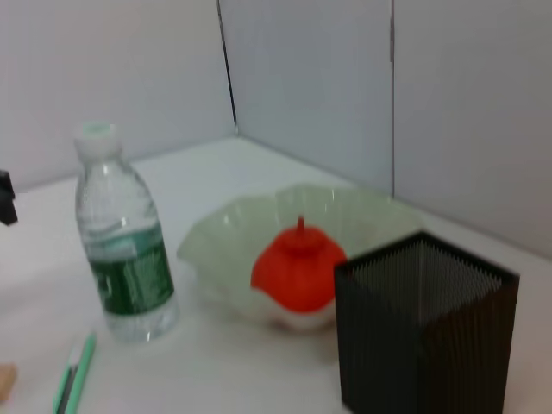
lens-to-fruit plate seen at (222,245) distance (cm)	50.4
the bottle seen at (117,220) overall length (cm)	17.6
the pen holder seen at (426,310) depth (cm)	34.6
